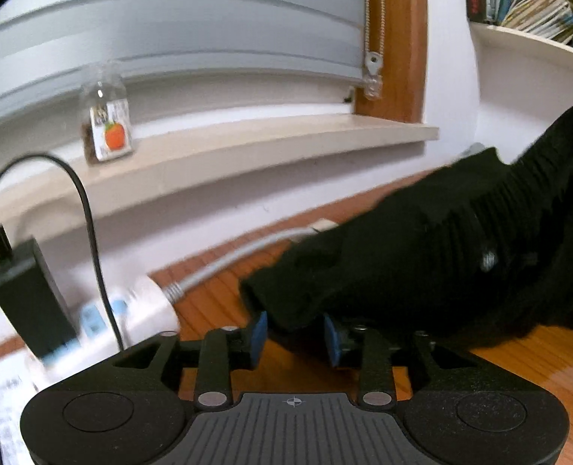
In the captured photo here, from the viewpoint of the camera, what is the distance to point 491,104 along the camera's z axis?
715 mm

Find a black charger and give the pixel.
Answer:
[29, 303]

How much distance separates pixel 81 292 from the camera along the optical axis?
0.198m

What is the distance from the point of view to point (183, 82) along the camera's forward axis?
268mm

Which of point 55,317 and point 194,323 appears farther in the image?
point 194,323

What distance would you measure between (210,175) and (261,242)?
0.085m

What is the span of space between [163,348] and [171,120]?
0.919ft

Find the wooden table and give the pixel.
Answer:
(521, 367)

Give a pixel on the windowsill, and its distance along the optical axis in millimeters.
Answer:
[288,142], 245 millimeters

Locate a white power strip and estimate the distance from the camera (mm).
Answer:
(138,310), 163 mm

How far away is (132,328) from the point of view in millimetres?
154

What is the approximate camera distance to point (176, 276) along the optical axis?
0.240m

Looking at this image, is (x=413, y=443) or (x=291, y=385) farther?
(x=291, y=385)

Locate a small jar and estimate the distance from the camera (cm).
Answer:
(108, 119), 17.5 cm

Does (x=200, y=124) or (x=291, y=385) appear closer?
(x=291, y=385)

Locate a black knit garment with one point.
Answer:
(438,247)

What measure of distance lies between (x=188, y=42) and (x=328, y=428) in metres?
0.326

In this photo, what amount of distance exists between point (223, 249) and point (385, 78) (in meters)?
0.380

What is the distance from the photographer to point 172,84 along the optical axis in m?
0.261

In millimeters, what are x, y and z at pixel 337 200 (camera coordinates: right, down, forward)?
(70, -45, 388)

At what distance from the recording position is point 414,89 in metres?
0.397

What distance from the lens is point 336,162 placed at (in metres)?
0.364

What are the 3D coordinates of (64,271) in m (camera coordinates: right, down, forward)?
(-0.191, 0.030, 0.185)
